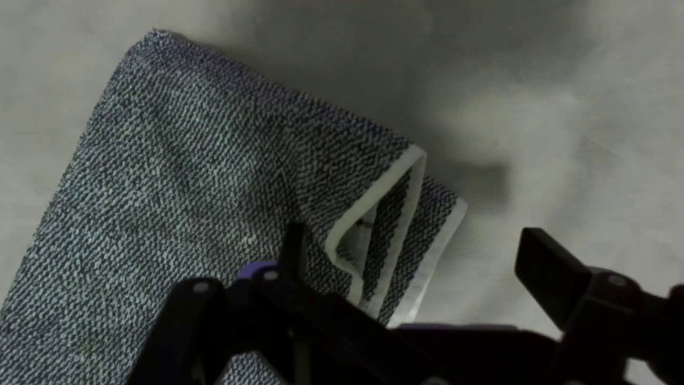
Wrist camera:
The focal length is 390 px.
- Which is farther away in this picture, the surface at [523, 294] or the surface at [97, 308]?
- It would be the surface at [523, 294].
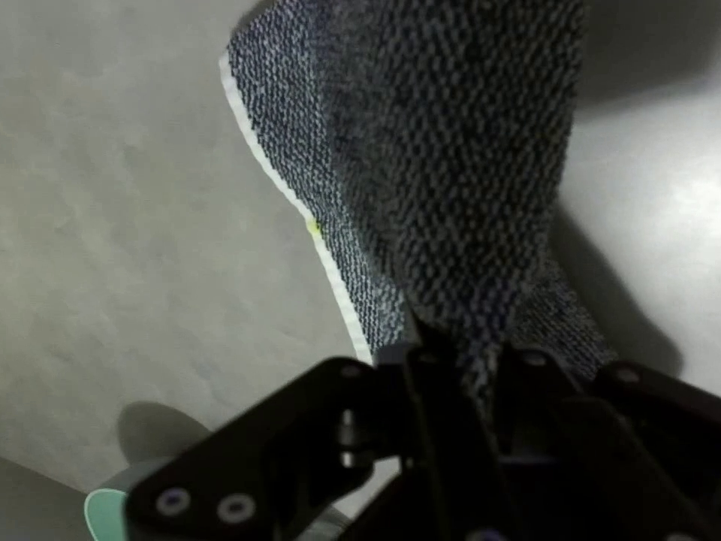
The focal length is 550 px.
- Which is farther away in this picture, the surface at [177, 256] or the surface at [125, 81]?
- It would be the surface at [177, 256].
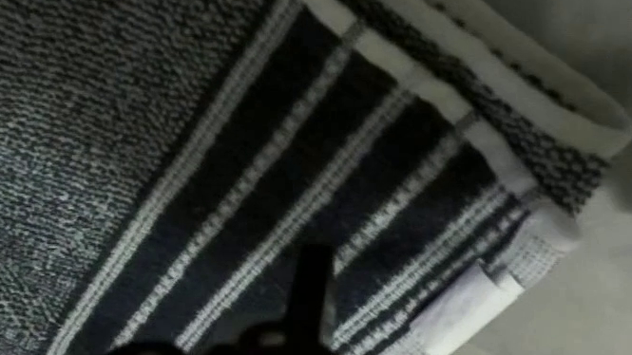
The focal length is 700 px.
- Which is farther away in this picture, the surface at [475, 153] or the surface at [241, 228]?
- It would be the surface at [241, 228].
